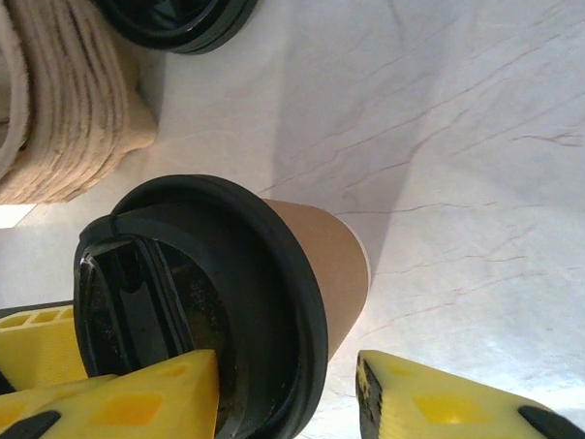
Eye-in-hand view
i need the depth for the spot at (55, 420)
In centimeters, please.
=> 5.9cm
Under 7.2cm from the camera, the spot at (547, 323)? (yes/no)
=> no
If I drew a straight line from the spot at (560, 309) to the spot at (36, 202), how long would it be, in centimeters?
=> 25.5cm
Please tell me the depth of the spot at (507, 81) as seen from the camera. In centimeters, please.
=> 14.8cm
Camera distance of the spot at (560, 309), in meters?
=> 0.144m
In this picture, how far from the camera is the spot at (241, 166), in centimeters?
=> 21.0cm
